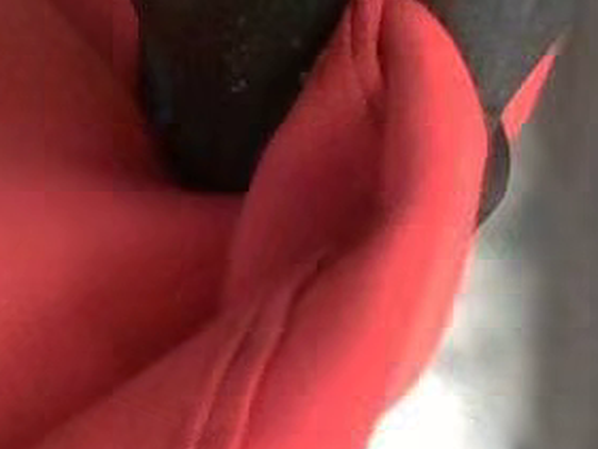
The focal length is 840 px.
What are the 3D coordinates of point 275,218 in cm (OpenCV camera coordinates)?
(-0.2, 0.0, 6.1)

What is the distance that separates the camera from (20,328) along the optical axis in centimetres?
6.5

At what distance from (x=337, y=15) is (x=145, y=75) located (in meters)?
0.02

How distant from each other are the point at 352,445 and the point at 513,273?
2.738 feet

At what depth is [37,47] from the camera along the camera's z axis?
81 millimetres

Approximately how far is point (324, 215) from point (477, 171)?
1.2 centimetres

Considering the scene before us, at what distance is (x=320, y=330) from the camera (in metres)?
0.06

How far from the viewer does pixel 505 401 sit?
3.019ft

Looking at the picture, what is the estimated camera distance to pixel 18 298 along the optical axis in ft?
0.21

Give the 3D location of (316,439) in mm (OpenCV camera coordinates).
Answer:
(1, 15, 57)

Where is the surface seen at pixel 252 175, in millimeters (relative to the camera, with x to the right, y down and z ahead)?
(-4, -4, 65)

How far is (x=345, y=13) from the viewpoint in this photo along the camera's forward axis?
58mm

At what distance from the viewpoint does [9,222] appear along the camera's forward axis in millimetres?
67

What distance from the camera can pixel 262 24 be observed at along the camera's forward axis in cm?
5.7

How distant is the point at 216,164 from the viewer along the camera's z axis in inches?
2.59

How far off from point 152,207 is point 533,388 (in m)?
0.91

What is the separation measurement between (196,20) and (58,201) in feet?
0.07
